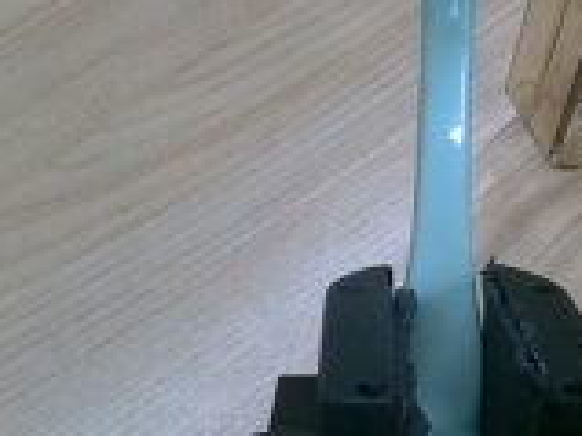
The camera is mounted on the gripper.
As for the handle at (444, 181) and the point at (199, 247), the farther away is the point at (199, 247).
Straight-line distance, the point at (199, 247) to the handle at (444, 181): 0.113 m.
Between the point at (488, 181) and the point at (532, 294), the object deeper in the scene is the point at (488, 181).
The point at (56, 75) appears at a camera distance of 0.220 m.
The camera sees the point at (510, 126) at a depth of 0.212 m.
The estimated depth of the point at (155, 236) from the camera is 0.201 m.
